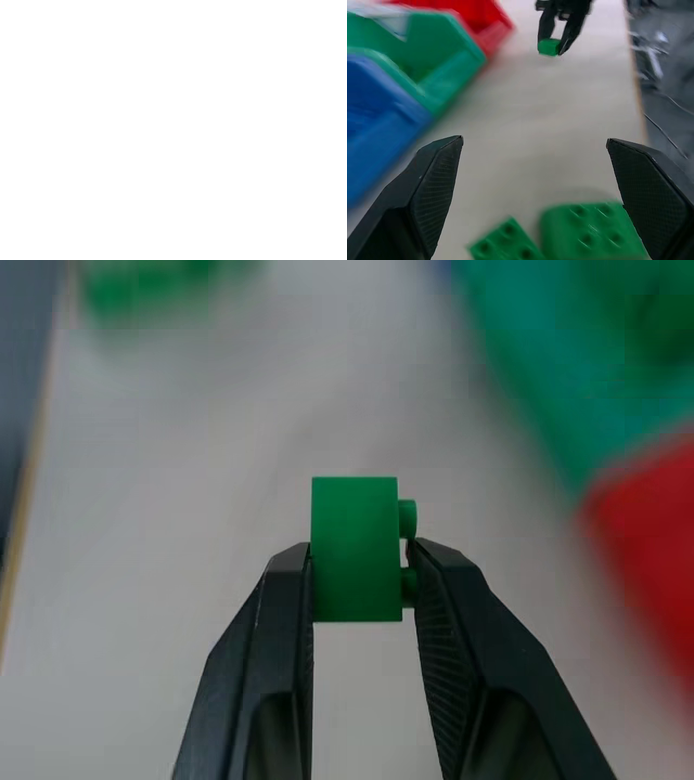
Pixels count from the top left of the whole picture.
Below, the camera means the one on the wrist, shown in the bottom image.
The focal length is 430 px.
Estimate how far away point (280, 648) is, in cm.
6.4
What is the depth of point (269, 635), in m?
0.07
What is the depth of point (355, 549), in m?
0.09
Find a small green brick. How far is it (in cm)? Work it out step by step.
Location: (355, 545)
Edges: (362, 477), (362, 622)
Size in pixels = 622 − 477 = 145 px
Actual size ≈ 3.1 cm
Distance = focal length × actual size / size in pixels = 430 × 3.1 / 145 = 9.2 cm
